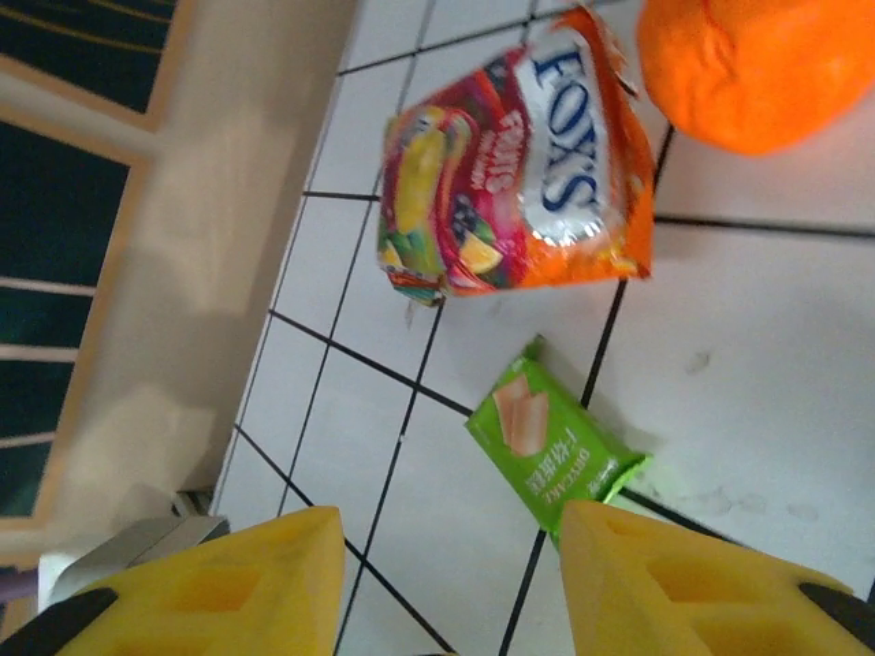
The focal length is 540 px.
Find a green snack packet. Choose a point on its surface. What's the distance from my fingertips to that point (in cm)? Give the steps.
Where the fingertips would meet: pixel (449, 533), depth ≈ 9.3 cm
Green snack packet: pixel (547, 458), depth ≈ 20.2 cm
Ahead = object depth - fingertip depth = 20.2 - 9.3 = 10.9 cm
Right of the fingertips ≈ 3.9 cm
Down from the fingertips ≈ 1.2 cm
Total distance = sqrt(ahead^2 + right^2 + down^2) = sqrt(10.9^2 + 3.9^2 + 1.2^2) = 11.6 cm
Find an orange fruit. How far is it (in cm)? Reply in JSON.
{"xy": [759, 70], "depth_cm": 14.0}
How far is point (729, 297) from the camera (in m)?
0.18
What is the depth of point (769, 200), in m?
0.18
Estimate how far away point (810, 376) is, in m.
0.16
